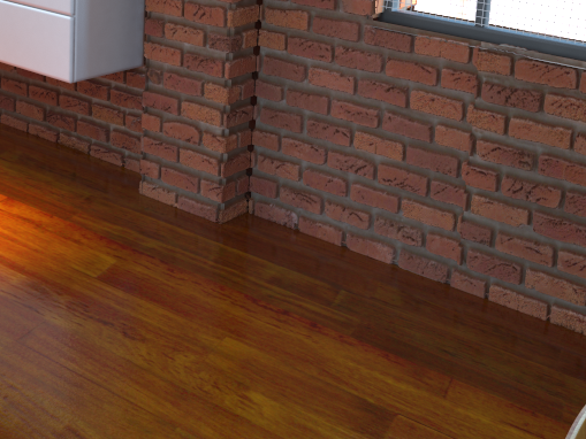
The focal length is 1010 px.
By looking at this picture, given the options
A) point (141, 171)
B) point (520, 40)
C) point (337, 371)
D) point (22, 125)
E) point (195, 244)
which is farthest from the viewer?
point (22, 125)

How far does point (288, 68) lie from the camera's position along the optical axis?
3.03 m

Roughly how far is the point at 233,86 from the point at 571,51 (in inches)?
39.0

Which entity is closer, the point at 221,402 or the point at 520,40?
the point at 221,402

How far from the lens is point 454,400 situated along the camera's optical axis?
2.41 metres

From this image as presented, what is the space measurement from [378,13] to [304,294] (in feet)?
2.65

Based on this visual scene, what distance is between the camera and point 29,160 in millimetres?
3573

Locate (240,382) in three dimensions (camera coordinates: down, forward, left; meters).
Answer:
(0.36, 2.39, 0.12)

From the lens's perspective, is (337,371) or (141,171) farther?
(141,171)

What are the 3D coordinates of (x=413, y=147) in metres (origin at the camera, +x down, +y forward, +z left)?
(-0.20, 2.87, -0.34)

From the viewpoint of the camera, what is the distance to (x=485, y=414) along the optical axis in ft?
7.77

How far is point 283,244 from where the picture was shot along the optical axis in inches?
122

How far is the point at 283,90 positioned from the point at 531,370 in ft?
3.54

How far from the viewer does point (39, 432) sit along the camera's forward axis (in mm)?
2156

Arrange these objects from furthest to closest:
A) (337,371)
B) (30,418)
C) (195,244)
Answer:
(195,244)
(337,371)
(30,418)

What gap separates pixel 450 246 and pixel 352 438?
811 millimetres

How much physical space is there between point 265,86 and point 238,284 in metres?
0.64

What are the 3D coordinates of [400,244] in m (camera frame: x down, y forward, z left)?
(0.07, 3.00, -0.30)

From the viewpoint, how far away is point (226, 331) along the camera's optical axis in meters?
2.59

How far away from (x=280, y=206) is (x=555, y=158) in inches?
36.3

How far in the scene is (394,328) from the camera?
268 centimetres

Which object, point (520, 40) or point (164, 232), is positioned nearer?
point (520, 40)

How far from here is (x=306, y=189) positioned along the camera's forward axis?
3141mm
